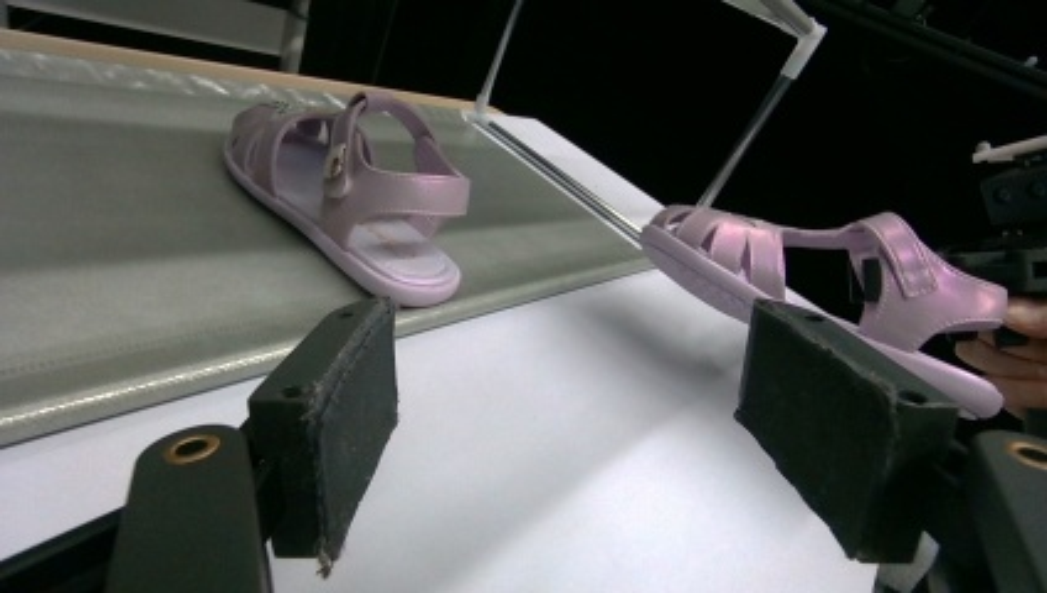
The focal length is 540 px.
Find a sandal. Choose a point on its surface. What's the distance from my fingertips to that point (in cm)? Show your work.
Where the fingertips would meet: pixel (569, 332), depth ≈ 11.4 cm
Sandal: pixel (369, 211), depth ≈ 23.1 cm
Forward = object depth − fingertip depth = 23.1 − 11.4 = 11.7 cm
Right of the fingertips ≈ -7.6 cm
Down from the fingertips ≈ -4.4 cm
Straight-line distance = √(forward² + right² + down²) = √(11.7² + (-7.6)² + (-4.4)²) = 14.6 cm
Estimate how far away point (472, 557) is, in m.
0.175
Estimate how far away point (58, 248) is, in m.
0.204
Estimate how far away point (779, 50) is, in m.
1.107
